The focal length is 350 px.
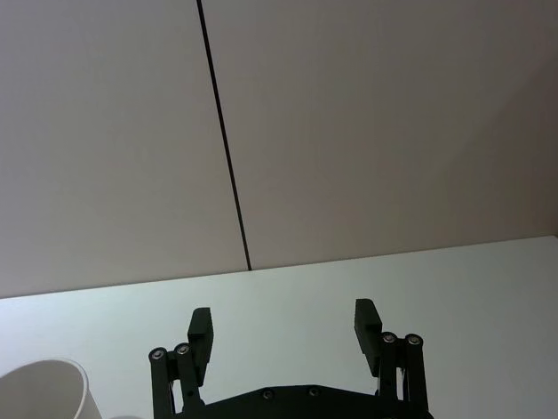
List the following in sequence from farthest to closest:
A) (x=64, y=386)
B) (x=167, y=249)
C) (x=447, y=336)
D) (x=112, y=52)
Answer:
(x=167, y=249) > (x=447, y=336) > (x=112, y=52) > (x=64, y=386)

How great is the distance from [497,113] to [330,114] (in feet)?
0.583

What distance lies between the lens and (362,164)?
0.397 m

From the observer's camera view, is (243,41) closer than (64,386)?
No

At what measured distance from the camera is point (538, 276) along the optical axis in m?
0.422

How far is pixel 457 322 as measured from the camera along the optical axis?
1.246 feet

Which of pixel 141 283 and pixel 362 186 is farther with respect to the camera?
pixel 141 283

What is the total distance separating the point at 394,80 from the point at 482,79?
0.090m

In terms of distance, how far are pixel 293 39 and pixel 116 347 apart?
0.376 meters

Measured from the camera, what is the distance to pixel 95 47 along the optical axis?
321 millimetres

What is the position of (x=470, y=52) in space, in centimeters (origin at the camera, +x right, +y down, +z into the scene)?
(18.4, -15.1, 33.6)

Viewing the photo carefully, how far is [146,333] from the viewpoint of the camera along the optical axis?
40.4cm

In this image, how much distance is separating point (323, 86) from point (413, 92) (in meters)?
0.092

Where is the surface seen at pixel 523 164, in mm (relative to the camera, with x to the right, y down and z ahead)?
(284, -53, 404)

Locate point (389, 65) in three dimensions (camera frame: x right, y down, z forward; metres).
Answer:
(0.108, -0.140, 0.340)

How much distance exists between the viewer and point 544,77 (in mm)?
352

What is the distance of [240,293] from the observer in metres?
0.441

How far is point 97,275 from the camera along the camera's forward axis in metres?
0.468

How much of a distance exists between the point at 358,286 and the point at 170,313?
233 mm

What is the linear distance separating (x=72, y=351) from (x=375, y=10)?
0.475m

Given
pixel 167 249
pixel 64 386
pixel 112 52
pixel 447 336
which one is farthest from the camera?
pixel 167 249

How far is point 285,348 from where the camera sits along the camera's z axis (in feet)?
1.220
